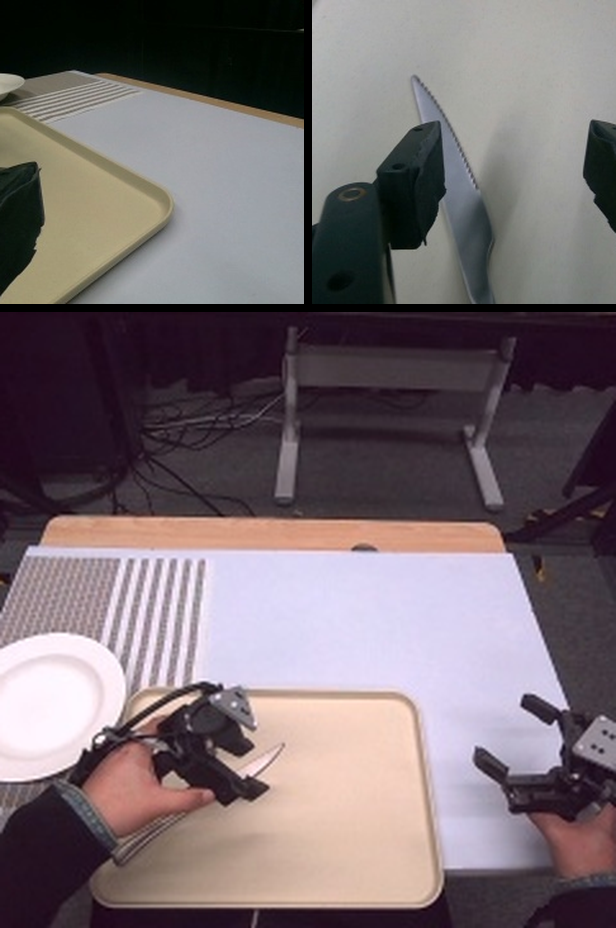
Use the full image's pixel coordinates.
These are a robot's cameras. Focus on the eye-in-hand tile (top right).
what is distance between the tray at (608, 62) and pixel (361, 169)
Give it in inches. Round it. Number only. 6
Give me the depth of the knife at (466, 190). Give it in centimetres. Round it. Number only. 15
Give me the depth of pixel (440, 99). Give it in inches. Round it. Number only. 6
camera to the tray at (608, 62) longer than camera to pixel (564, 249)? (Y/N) Y
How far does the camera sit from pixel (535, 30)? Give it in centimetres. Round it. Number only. 17
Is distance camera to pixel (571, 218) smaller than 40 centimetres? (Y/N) Y
